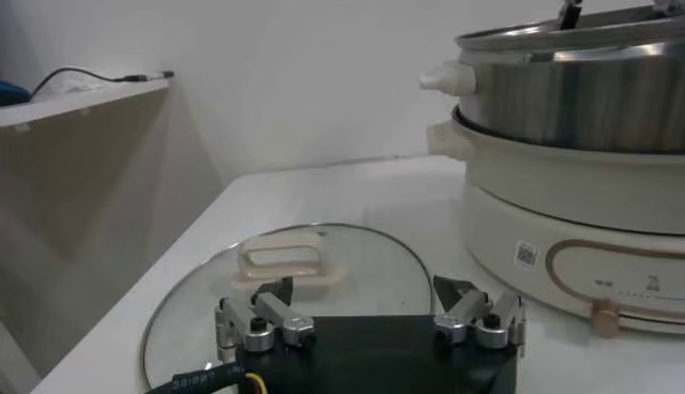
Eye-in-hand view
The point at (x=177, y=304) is 0.0 cm above the work surface.
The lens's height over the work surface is 23.3 cm.
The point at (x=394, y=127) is 6.3 cm above the work surface.
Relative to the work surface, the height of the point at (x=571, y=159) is 14.0 cm.
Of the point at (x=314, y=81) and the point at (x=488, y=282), the point at (x=488, y=282) is lower.
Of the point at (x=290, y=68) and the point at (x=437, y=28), the point at (x=290, y=68) is lower.
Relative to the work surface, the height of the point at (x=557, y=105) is 17.5 cm.
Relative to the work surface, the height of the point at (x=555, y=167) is 13.2 cm.
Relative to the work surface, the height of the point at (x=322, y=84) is 15.7 cm.
